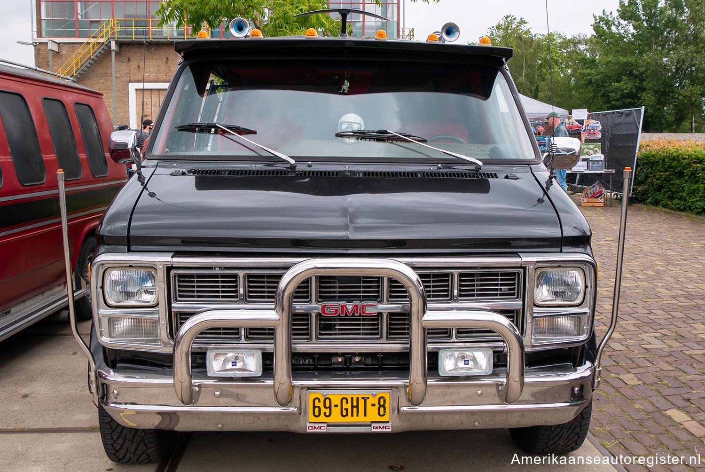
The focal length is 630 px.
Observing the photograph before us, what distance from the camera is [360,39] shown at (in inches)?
145

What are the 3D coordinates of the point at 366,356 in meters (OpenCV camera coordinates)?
(0.06, 0.56, 2.92)

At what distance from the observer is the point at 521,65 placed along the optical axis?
6575cm

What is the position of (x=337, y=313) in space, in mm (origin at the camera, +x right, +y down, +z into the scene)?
(-67, 343, 2791)

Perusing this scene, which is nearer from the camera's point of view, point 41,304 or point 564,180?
point 41,304

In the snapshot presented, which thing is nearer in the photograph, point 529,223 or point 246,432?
point 529,223

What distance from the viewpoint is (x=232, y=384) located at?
2.68 meters

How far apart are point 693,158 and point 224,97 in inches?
527

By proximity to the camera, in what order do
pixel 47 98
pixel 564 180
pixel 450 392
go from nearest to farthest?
pixel 450 392
pixel 47 98
pixel 564 180

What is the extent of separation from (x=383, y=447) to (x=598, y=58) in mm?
61354

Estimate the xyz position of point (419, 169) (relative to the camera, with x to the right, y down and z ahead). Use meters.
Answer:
(0.37, -0.36, 3.43)

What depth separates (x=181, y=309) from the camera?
9.12 feet

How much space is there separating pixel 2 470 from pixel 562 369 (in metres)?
3.04

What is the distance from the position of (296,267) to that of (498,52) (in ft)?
6.64

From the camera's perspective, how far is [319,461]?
3580 millimetres

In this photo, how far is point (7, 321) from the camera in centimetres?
498

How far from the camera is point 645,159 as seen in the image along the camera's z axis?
16344 millimetres

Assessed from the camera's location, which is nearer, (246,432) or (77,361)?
(246,432)

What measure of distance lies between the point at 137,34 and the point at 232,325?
29.5 metres

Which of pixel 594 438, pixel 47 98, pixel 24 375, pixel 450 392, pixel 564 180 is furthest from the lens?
pixel 564 180

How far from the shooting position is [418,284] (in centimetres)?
255

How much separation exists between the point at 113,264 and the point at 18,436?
1.89 m

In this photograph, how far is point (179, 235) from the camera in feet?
9.08
